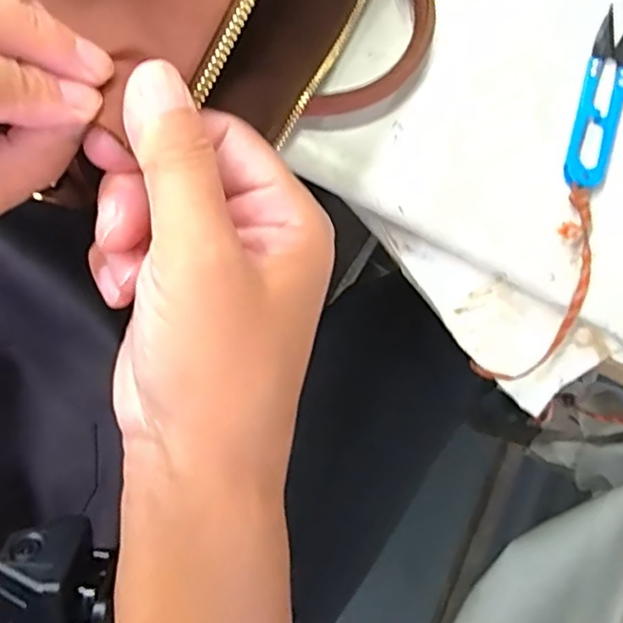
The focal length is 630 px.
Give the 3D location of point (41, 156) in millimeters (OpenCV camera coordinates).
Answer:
(-83, -48, 187)

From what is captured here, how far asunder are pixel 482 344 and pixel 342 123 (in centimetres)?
13.3

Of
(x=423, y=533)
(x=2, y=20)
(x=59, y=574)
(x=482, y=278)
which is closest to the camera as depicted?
(x=2, y=20)

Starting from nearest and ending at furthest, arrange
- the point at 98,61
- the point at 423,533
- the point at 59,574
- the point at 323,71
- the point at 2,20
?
the point at 2,20 → the point at 98,61 → the point at 59,574 → the point at 323,71 → the point at 423,533

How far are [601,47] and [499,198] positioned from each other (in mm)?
97

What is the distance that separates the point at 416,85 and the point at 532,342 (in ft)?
0.46

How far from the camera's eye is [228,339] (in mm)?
179

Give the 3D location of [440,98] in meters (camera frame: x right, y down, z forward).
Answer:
(0.065, -0.108, 0.310)

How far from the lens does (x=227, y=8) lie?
19.0 cm

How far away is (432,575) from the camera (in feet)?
3.32

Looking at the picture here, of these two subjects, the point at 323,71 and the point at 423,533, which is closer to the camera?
the point at 323,71

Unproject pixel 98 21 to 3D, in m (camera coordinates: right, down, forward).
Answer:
(-0.069, -0.094, 0.193)

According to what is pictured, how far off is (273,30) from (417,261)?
0.14 m

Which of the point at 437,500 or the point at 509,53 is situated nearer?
the point at 509,53

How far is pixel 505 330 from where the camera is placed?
0.33m

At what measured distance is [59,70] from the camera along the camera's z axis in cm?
17.3

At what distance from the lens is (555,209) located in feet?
0.98

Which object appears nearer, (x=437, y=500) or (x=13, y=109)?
(x=13, y=109)

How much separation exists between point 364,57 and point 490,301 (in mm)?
139

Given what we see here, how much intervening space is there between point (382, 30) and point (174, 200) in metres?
0.19

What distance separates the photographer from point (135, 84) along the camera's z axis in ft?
0.59

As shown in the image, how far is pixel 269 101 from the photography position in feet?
0.91

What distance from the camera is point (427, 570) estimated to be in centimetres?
102.5
